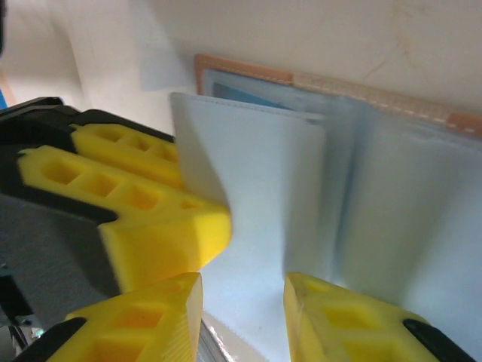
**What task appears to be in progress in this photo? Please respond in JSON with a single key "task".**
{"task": "handling or turning thin, pale, page-like sheets with yellow-fingered grippers"}

**Side offset from my fingertips to the sleeve page at (264, 204)?**
0.6 centimetres to the right

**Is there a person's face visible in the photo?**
No, none is visible.

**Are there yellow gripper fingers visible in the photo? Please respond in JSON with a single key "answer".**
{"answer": "yes"}

**Would moving the gripper 2 centimetres in its pointing direction leave it still before the spot at (248, 72)?**
yes

